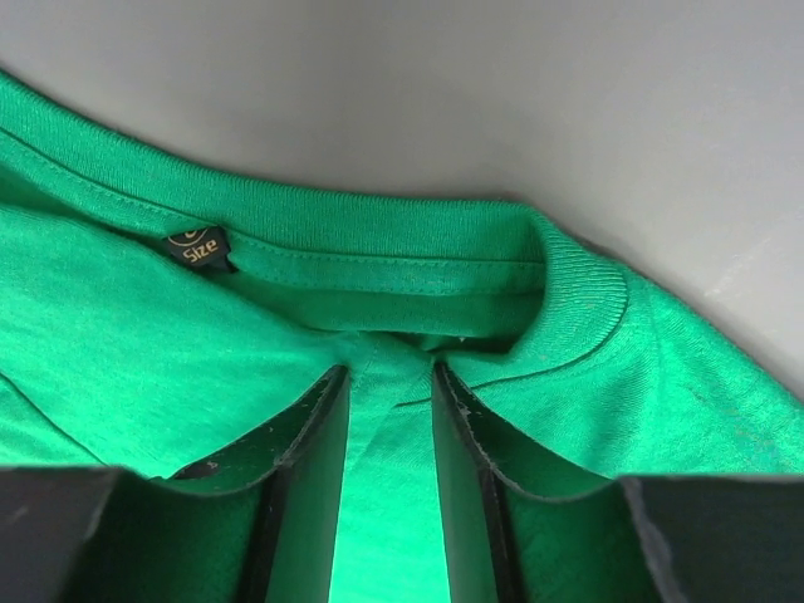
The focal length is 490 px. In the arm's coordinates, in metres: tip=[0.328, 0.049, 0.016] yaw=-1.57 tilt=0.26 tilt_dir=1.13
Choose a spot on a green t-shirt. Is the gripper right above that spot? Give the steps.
Green t-shirt: pixel (141, 361)
Where the gripper would land: (389, 372)
Gap right in the picture ≈ -0.084 m
Gap up in the picture ≈ -0.010 m (as if seen from straight overhead; perspective puts the point's pixel above the landing spot)
Picture right, in the arm's axes = (cos(yaw), sin(yaw)) = (cos(-1.57), sin(-1.57)) = (0.001, -1.000)
Picture up, in the arm's axes = (-sin(yaw), cos(yaw)) = (1.000, 0.001)
Move = gap right × picture right + gap up × picture up = -0.084 × (0.001, -1.000) + (-0.010) × (1.000, 0.001) = (-0.010, 0.084) m
Target = tip + move = (0.328, 0.049) + (-0.010, 0.084) = (0.318, 0.133) m
Length of the move = √((-0.010)² + 0.084²) = 0.085 m
Lined up (within 0.02 m)? 0.085 ≥ 0.02, so no
